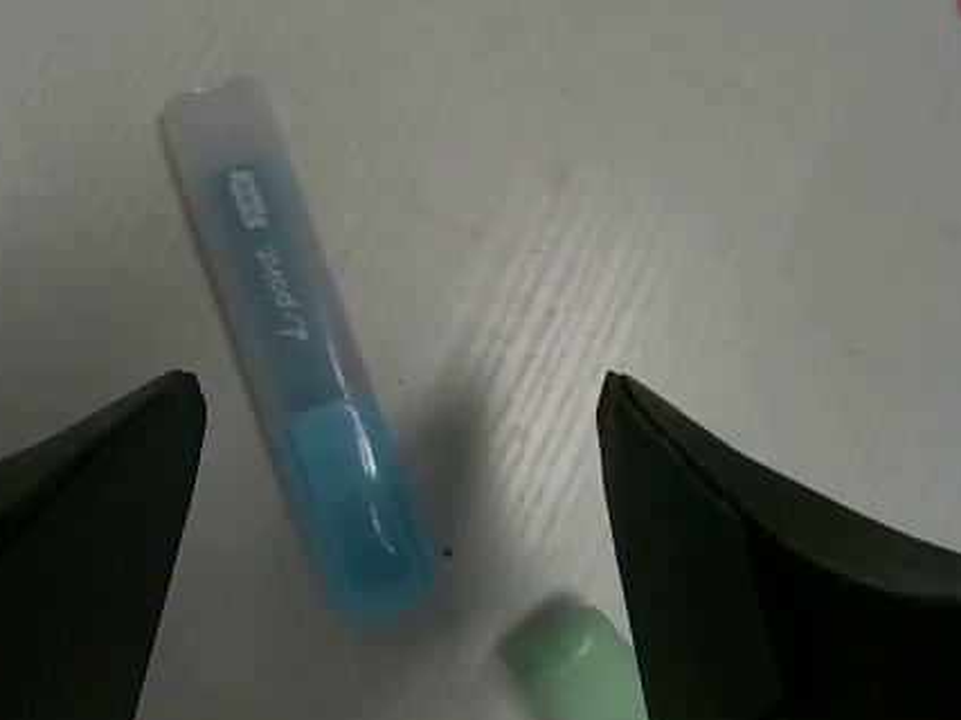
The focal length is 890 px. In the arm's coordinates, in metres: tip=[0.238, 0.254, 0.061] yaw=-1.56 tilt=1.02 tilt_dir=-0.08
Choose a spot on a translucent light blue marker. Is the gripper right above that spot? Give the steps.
Translucent light blue marker: at (291, 419)
Where the gripper would land: (376, 399)
Gap right in the picture ≈ -0.018 m
Gap up in the picture ≈ -0.004 m
Picture right, in the arm's axes = (cos(yaw), sin(yaw)) = (cos(-1.56), sin(-1.56)) = (0.011, -1.000)
Picture up, in the arm's axes = (-sin(yaw), cos(yaw)) = (1.000, 0.011)
Move = gap right * picture right + gap up * picture up = -0.018 * (0.011, -1.000) + (-0.004) * (1.000, 0.011) = (-0.004, 0.018) m
Goal = tip + move = (0.238, 0.254) + (-0.004, 0.018) = (0.234, 0.272) m
Distance to move = sqrt((-0.004)^2 + 0.018^2) = 0.018 m
Lined up (within 0.02 m)? 0.018 < 0.02, so yes
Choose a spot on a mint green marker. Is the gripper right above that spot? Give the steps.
Mint green marker: at (590, 716)
Where the gripper would land: (376, 399)
Gap right in the picture ≈ 0.046 m
Gap up in the picture ≈ -0.066 m
Picture right, in the arm's axes = (cos(yaw), sin(yaw)) = (cos(-1.56), sin(-1.56)) = (0.011, -1.000)
Picture up, in the arm's axes = (-sin(yaw), cos(yaw)) = (1.000, 0.011)
Move = gap right * picture right + gap up * picture up = 0.046 * (0.011, -1.000) + (-0.066) * (1.000, 0.011) = (-0.065, -0.047) m
Goal = tip + move = (0.238, 0.254) + (-0.065, -0.047) = (0.173, 0.207) m
Distance to move = sqrt((-0.065)^2 + (-0.047)^2) = 0.080 m
Lined up (within 0.02 m)? 0.080 >= 0.02, so no
